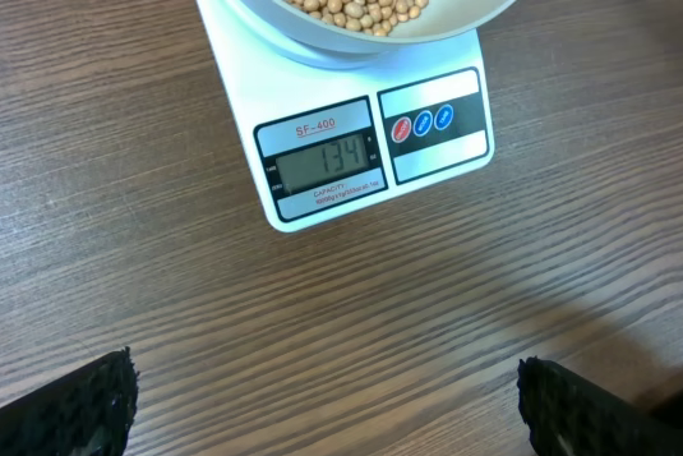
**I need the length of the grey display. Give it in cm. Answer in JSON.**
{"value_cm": 5.0}

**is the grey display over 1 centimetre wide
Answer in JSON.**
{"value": true}

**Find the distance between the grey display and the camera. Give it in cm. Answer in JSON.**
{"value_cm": 23.4}

